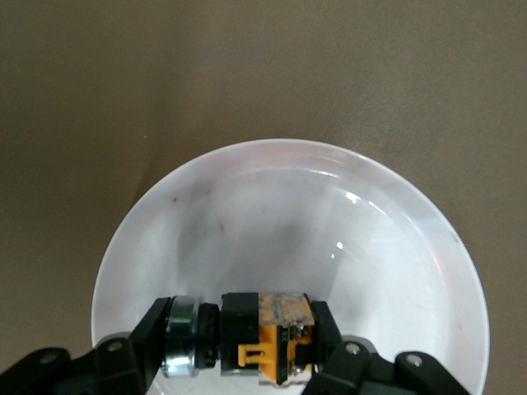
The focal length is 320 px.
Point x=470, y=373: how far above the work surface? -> 1.6cm
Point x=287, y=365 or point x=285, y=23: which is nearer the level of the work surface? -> point x=285, y=23
